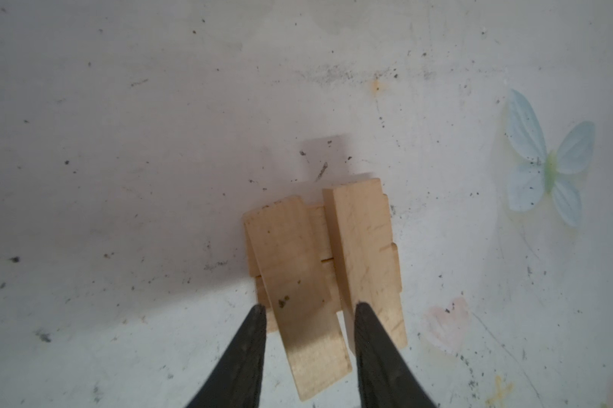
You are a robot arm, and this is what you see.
Question: which direction should the robot hand go, and how much, to face the plain tan wooden bars at (295, 263) straight on
(Unit: centimetres) Format: JSON Use signs: + is right and up.
Answer: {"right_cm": -0.6, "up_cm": 1.0}

Question: How deep is the plain tan wooden bars at (295, 263) relative to the fingertips, in the gripper's pointing direction in centimetres? Format: JSON
Answer: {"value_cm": 1.7}

